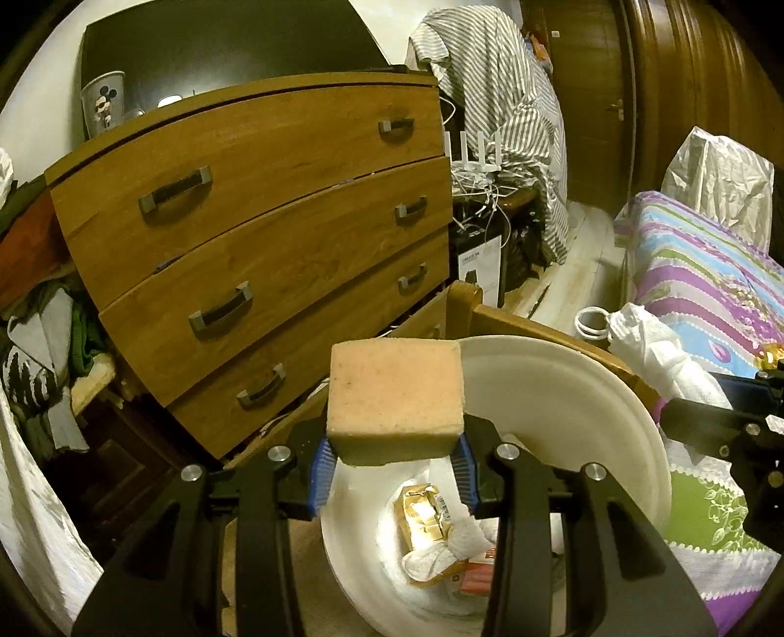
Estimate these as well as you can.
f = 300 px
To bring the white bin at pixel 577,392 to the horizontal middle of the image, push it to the left.
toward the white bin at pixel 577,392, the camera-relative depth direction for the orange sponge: farther
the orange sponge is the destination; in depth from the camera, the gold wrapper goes closer
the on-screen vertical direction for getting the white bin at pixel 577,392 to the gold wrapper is down
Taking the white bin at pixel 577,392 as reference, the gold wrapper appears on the left side in the photo.
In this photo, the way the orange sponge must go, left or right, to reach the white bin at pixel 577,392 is right.
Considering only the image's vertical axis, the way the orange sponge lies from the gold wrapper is up.
